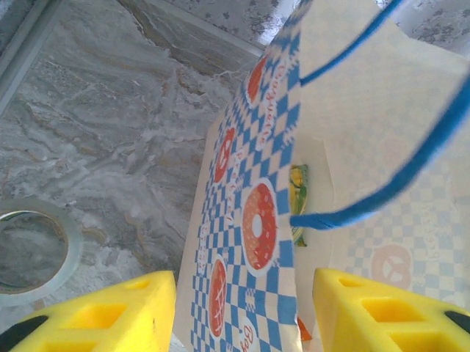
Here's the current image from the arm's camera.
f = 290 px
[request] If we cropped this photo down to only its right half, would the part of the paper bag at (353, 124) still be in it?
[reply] Yes.
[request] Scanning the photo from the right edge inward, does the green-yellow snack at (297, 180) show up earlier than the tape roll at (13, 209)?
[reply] Yes.
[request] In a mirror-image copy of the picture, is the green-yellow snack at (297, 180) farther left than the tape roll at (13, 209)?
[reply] Yes.
